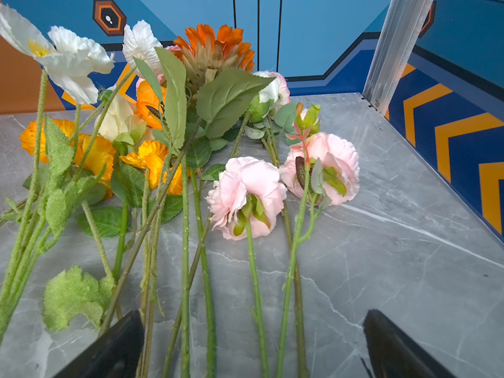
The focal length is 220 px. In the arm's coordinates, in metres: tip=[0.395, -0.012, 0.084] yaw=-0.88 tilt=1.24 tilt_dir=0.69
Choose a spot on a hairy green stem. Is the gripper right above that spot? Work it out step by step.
Hairy green stem: pixel (257, 312)
Where the gripper would land: (252, 359)
Offset right in the image ≈ 0.005 m
Offset up in the image ≈ 0.027 m
Image right, in the arm's axes = (cos(yaw), sin(yaw)) = (cos(-0.88), sin(-0.88)) = (0.637, -0.771)
Image up, in the arm's axes = (-sin(yaw), cos(yaw)) = (0.771, 0.637)
Move = offset right × image right + offset up × image up = 0.005 × (0.637, -0.771) + 0.027 × (0.771, 0.637) = (0.024, 0.013) m
Goal = tip + move = (0.395, -0.012) + (0.024, 0.013) = (0.419, 0.001) m
Length of the move = √(0.024² + 0.013²) = 0.027 m
Lined up (within 0.02 m)? 0.027 ≥ 0.02, so no
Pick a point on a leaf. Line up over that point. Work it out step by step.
Leaf: pixel (224, 97)
Where the gripper would land: (252, 359)
Offset right in the image ≈ -0.024 m
Offset up in the image ≈ 0.180 m
Image right, in the arm's axes = (cos(yaw), sin(yaw)) = (cos(-0.88), sin(-0.88)) = (0.637, -0.771)
Image up, in the arm's axes = (-sin(yaw), cos(yaw)) = (0.771, 0.637)
Move = offset right × image right + offset up × image up = -0.024 × (0.637, -0.771) + 0.180 × (0.771, 0.637) = (0.123, 0.133) m
Goal = tip + move = (0.395, -0.012) + (0.123, 0.133) = (0.518, 0.121) m
Length of the move = √(0.123² + 0.133²) = 0.181 m
Already lined up (within 0.02 m)? 0.181 ≥ 0.02, so no
